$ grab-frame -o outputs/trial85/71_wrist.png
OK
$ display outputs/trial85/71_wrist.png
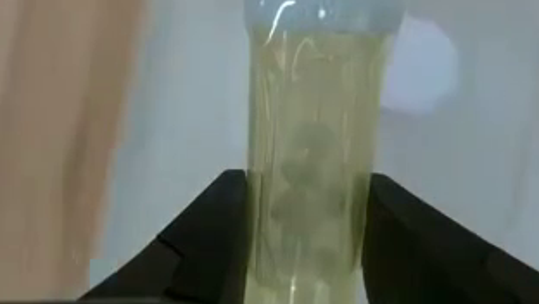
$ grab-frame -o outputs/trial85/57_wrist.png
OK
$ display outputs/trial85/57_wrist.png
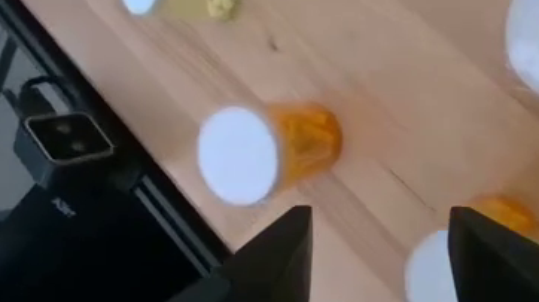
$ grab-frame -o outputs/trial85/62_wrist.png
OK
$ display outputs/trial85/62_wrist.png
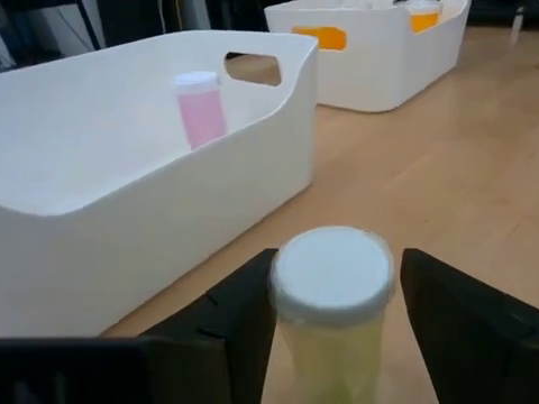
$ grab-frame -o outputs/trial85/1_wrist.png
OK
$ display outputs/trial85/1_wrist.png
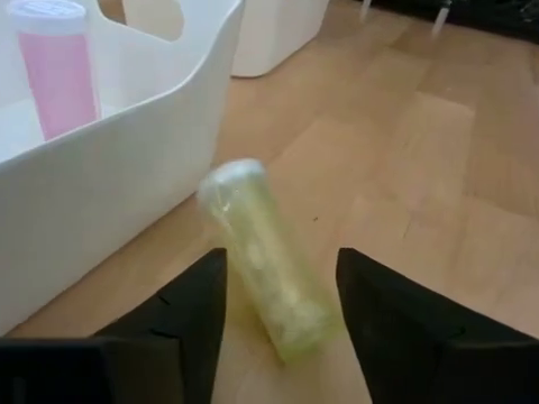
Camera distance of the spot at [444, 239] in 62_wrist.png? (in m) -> around 0.164 metres
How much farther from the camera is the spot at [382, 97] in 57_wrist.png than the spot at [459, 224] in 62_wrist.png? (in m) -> 0.071 metres
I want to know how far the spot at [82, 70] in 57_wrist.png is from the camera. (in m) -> around 0.374 metres
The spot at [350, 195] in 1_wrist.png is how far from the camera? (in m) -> around 0.182 metres
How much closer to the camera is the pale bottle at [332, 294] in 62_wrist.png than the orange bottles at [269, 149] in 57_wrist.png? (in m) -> 0.131 metres
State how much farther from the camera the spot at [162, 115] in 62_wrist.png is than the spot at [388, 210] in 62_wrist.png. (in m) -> around 0.081 metres
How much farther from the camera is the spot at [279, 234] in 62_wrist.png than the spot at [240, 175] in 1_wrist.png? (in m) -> 0.058 metres
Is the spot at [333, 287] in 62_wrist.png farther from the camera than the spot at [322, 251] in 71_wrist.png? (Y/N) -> N
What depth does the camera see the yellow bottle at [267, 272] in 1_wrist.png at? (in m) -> around 0.116 metres
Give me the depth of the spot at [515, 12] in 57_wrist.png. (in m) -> around 0.142 metres
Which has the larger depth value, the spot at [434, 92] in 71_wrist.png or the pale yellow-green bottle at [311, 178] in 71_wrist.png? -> the spot at [434, 92] in 71_wrist.png
